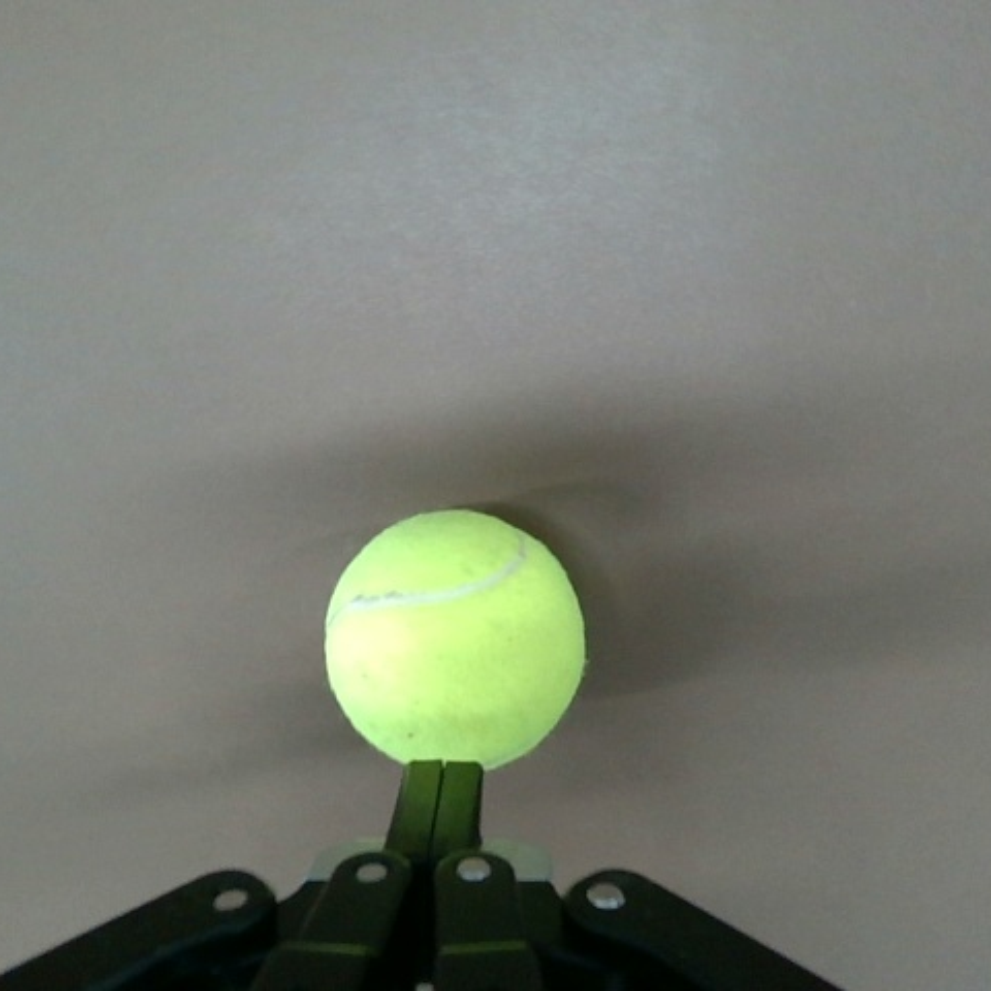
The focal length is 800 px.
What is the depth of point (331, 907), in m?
0.109
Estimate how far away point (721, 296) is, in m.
0.203
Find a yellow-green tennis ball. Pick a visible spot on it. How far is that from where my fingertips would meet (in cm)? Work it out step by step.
Where the fingertips would meet: pixel (441, 807), depth: about 16.4 cm
Yellow-green tennis ball: pixel (455, 645), depth: about 17.9 cm
Ahead = object depth - fingertip depth = 17.9 - 16.4 = 1.5 cm
Right of the fingertips: about 0.2 cm
Down from the fingertips: about -3.1 cm
Straight-line distance = sqrt(ahead^2 + right^2 + down^2) = sqrt(1.5^2 + 0.2^2 + (-3.1)^2) = 3.4 cm
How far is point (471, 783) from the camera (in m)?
0.151
